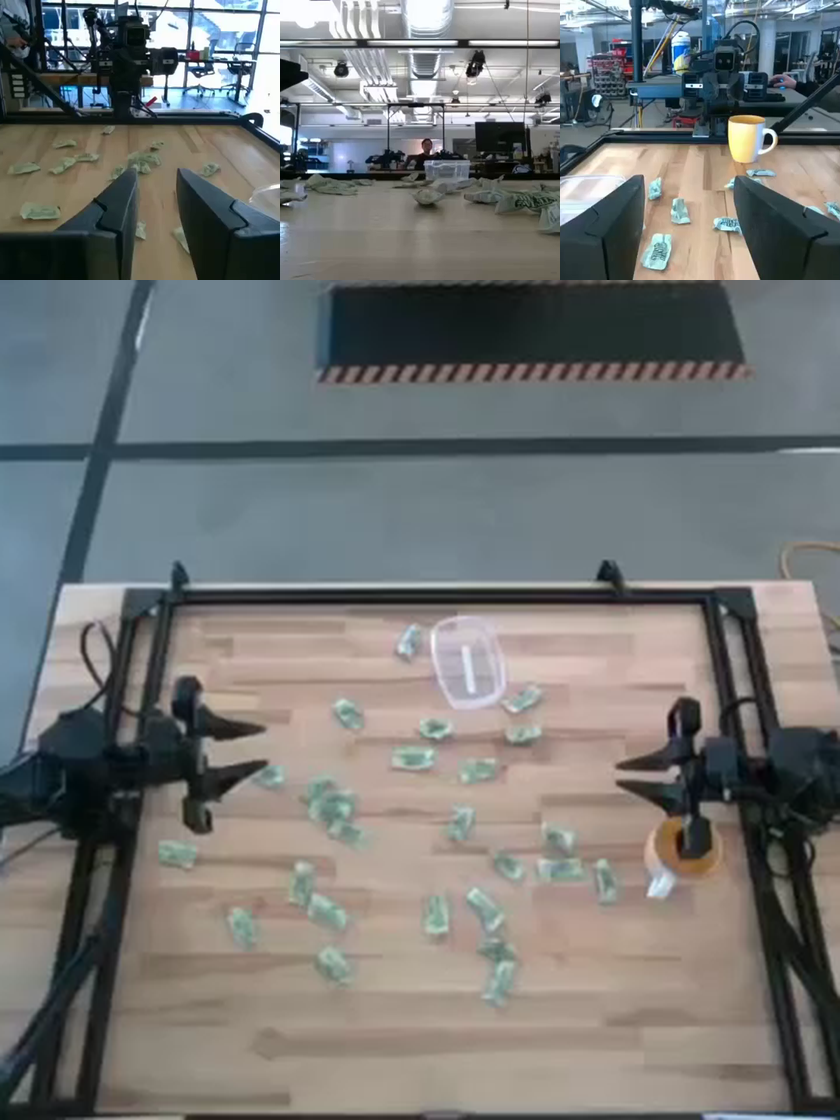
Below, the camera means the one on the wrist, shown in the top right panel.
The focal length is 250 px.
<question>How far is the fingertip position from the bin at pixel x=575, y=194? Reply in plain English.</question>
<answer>That's about 33.7 cm.</answer>
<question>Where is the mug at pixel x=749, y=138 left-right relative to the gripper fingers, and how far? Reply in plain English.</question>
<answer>14.2 cm right, approximately.</answer>
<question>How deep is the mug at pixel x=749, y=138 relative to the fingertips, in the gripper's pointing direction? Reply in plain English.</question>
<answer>Something like 35.0 cm.</answer>
